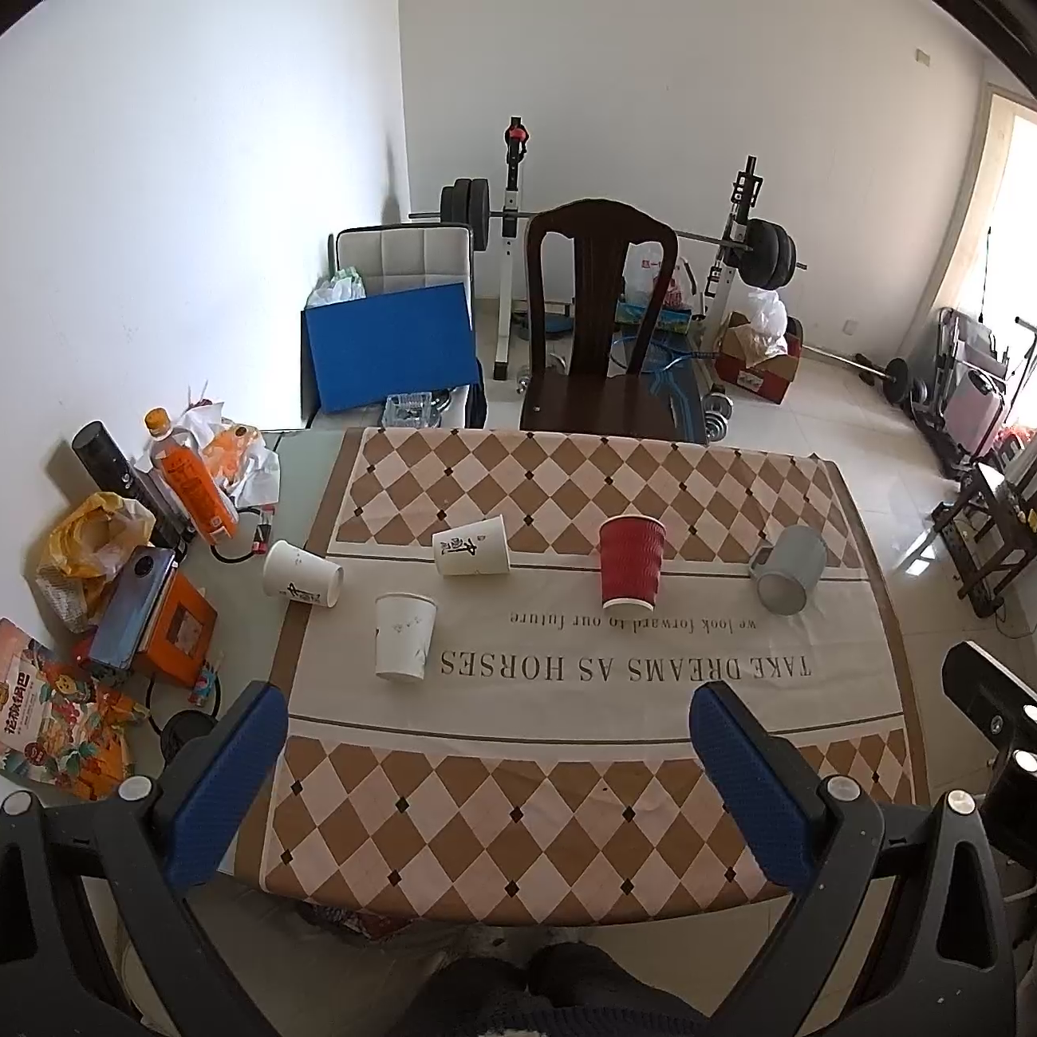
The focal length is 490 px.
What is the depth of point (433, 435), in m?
0.782
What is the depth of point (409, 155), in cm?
173.9
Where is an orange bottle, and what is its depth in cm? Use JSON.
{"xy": [213, 516], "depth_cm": 61.0}
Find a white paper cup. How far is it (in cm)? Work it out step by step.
Location: (404, 617)
Edges: (405, 681), (406, 593)
Span in the image = √((406 - 405)² + (681 - 593)²) = 88 px
Actual span ≈ 9.7 cm
Distance = focal length × actual span / span in the image = 490 × 9.7 / 88 = 54.0 cm
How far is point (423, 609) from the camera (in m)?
0.538
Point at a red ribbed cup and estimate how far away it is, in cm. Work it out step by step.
Location: (630, 542)
Edges: (632, 515), (632, 617)
Span in the image = 617 - 515 = 102 px
Actual span ≈ 12.3 cm
Distance = focal length × actual span / span in the image = 490 × 12.3 / 102 = 59.1 cm
